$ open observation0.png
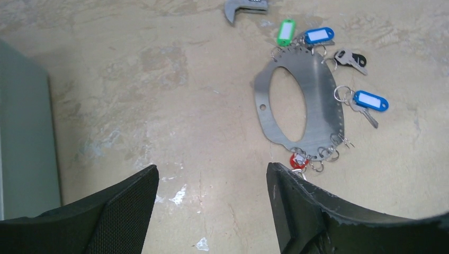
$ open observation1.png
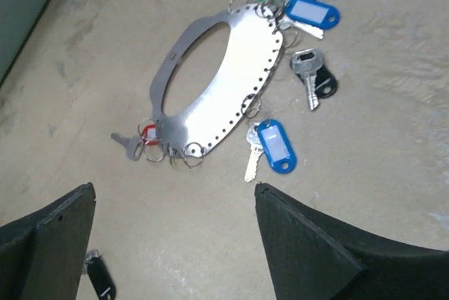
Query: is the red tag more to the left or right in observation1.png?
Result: left
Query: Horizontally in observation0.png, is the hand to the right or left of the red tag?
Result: left
